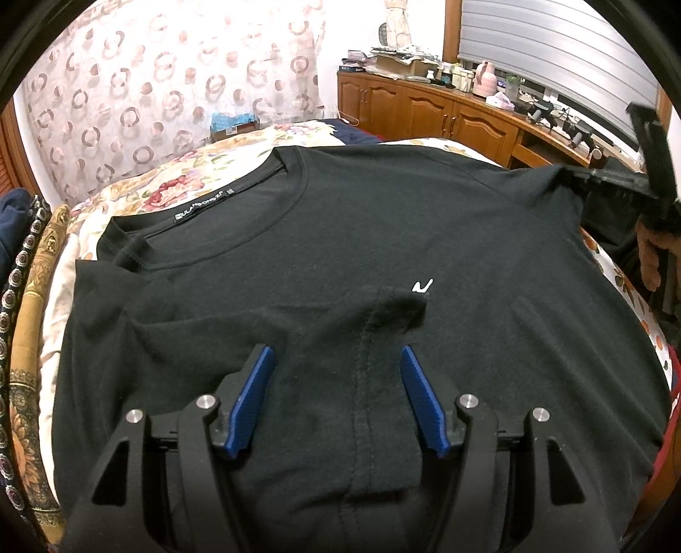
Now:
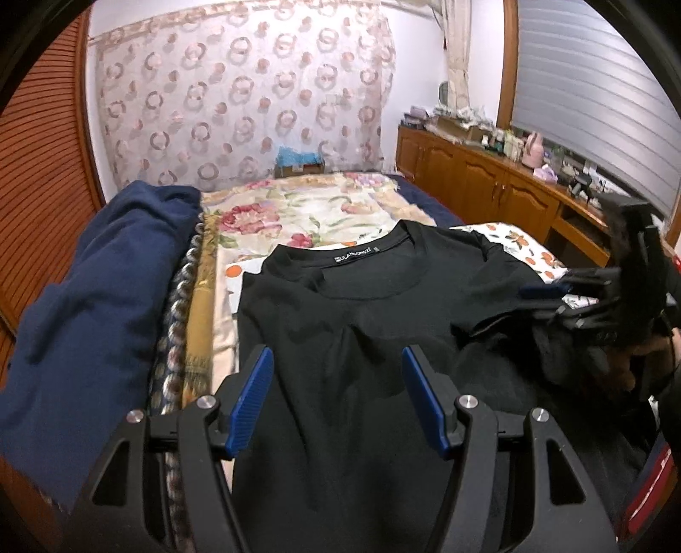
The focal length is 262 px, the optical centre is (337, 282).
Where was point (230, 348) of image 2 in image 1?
[56, 353]
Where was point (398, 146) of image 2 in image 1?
[338, 93]
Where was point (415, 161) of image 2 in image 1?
[357, 105]
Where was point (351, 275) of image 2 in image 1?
[187, 234]
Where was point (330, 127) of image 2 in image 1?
[263, 84]
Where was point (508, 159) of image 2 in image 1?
[457, 90]
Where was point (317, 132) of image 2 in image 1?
[249, 92]
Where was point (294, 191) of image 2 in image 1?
[221, 154]
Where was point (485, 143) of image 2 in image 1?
[431, 77]
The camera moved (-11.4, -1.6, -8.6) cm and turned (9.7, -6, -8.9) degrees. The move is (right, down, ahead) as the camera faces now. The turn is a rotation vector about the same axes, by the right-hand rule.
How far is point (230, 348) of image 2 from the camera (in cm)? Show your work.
Same point in image 1: (56, 353)
Lens distortion: too large to triangulate
Depth by eye ≈ 19.8 cm
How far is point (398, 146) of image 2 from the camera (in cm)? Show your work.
Same point in image 1: (338, 93)
Lens distortion: too large to triangulate
Depth by eye ≈ 205.1 cm
